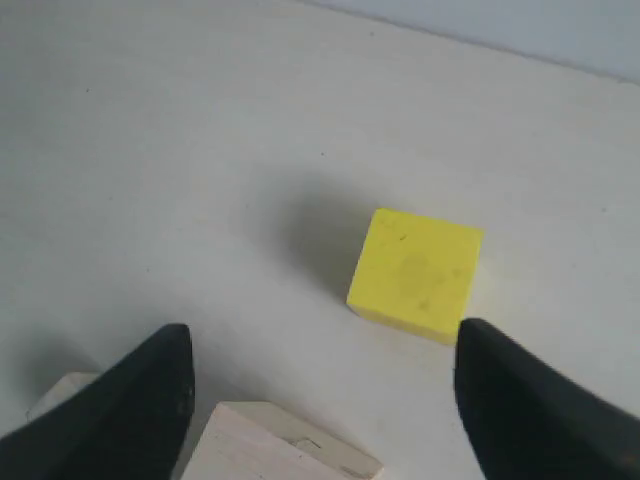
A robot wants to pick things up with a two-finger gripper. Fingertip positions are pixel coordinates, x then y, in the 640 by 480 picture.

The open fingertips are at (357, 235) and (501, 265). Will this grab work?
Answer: Yes

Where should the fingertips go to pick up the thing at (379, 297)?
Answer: [[352, 263], [490, 300]]

